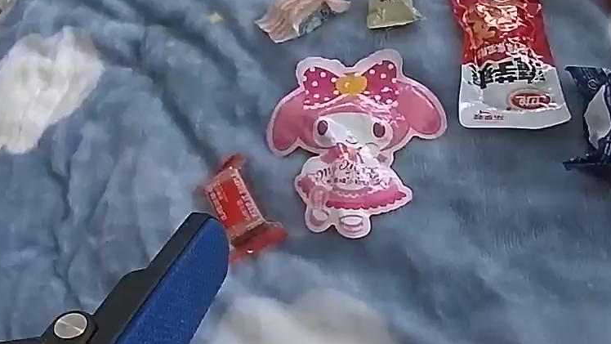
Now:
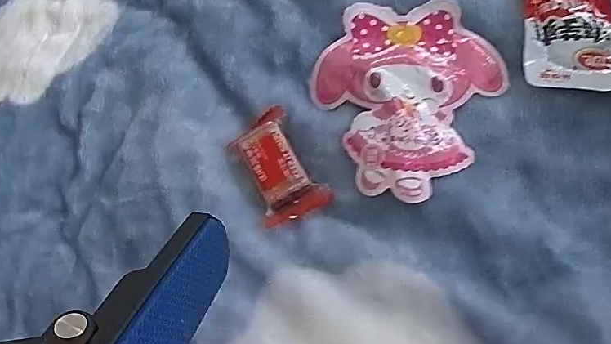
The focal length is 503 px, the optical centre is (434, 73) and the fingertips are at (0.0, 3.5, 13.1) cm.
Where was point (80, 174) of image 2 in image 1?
[70, 217]
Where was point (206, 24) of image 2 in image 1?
[178, 79]
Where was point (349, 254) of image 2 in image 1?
[299, 285]
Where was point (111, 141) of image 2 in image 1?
[96, 187]
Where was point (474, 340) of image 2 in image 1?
out of view
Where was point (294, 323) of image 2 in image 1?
out of view
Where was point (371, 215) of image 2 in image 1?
[319, 250]
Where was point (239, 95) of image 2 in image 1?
[206, 145]
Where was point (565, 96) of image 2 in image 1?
[499, 135]
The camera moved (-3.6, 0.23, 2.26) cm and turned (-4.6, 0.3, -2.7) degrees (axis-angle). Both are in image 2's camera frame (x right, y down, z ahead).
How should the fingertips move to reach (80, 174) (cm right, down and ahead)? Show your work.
Match in image 1: (70, 217)
Lens distortion: too large to triangulate
Depth ~ 25.0 cm
Right of the camera ~ -21.9 cm
Down from the camera ~ 6.2 cm
From the fingertips = (right, down, depth) - fingertips = (-21.9, 6.2, 25.0) - (0.0, 3.5, 13.1) = (-21.9, 2.7, 11.9) cm
Between the fingers? no
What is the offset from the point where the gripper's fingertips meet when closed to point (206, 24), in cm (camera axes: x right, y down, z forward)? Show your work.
Match in image 1: (178, 79)
Lens distortion: too large to triangulate
Depth ~ 30.3 cm
Right of the camera ~ -14.9 cm
Down from the camera ~ -3.2 cm
From the fingertips = (right, down, depth) - fingertips = (-14.9, -3.2, 30.3) - (0.0, 3.5, 13.1) = (-14.9, -6.7, 17.2) cm
Between the fingers? no
